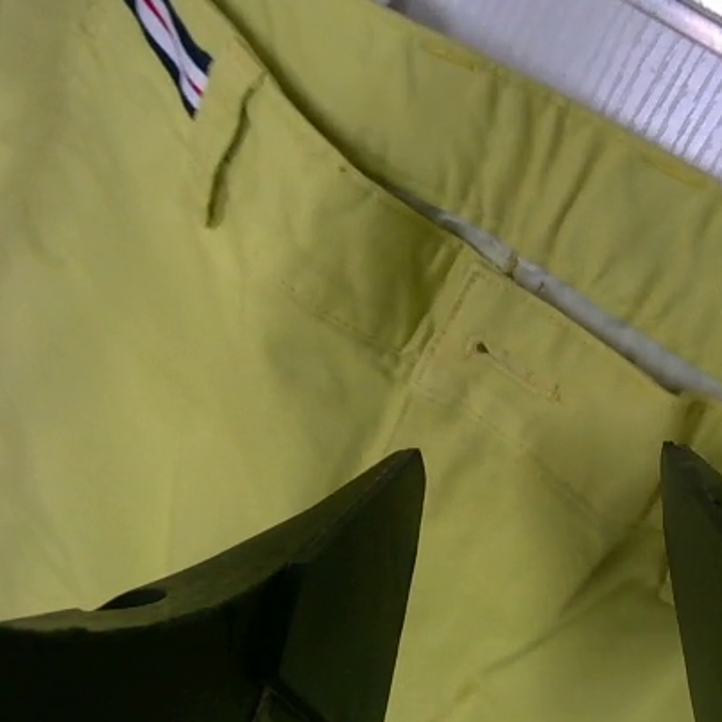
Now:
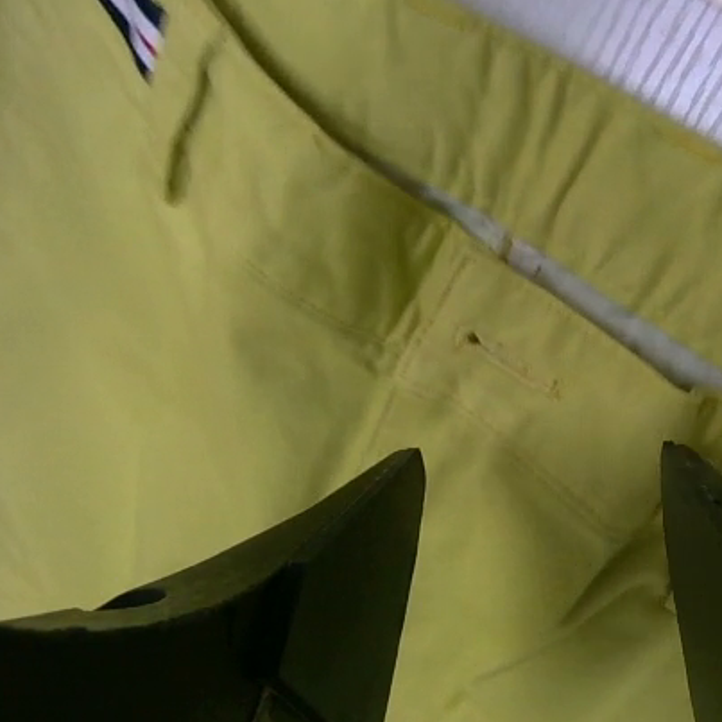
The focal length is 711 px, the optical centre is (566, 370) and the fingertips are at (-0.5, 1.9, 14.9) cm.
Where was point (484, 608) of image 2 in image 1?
[492, 601]
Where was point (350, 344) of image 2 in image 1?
[369, 354]
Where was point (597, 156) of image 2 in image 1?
[593, 182]
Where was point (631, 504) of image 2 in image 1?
[626, 500]
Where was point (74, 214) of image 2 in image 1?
[120, 239]
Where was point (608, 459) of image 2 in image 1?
[605, 457]
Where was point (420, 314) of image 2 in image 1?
[433, 325]
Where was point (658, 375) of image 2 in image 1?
[650, 380]
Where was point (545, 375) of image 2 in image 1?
[547, 380]
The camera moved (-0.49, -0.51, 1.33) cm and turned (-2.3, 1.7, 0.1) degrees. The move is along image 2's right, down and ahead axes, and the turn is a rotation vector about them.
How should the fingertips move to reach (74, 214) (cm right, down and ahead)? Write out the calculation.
Same point in image 1: (120, 239)
Lens distortion: too large to triangulate
Estimated depth ≈ 21.8 cm
Right of the camera ≈ -15.3 cm
Down from the camera ≈ -4.9 cm
From the fingertips = (right, down, depth) - fingertips = (-15.3, -4.9, 21.8) - (-0.5, 1.9, 14.9) = (-14.8, -6.8, 6.9) cm
Would the fingertips close on that exact spot? no
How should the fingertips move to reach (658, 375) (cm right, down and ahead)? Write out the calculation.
Same point in image 1: (650, 380)
Lens distortion: small
Without the rotation = (650, 380) rotated by (2.3, -1.7, -0.1) degrees = (629, 351)
Shift in x = 629 - 658 = -29 px
Pixels from centre = 629 - 566 = 63 px
Depth = (focal length * move right - pixels from centre * move ahead) / shift = (711 * (-0.49) - 63 * 1.33) / (-29) = (-348.39 - 83.79) / (-29) = -432.18 / (-29) = 14.9 cm
Right of the camera = (x - centre x) * depth / focal length = (658 - 566) * 14.9 / 711 = 1.9 cm
Down from the camera = (y - centre y) * depth / focal length = (375 - 370) * 14.9 / 711 = 0.1 cm
From the fingertips = (right, down, depth) - fingertips = (1.9, 0.1, 14.9) - (-0.5, 1.9, 14.9) = (2.4, -1.8, 0.0) cm
Would the fingertips close on that exact spot? maybe
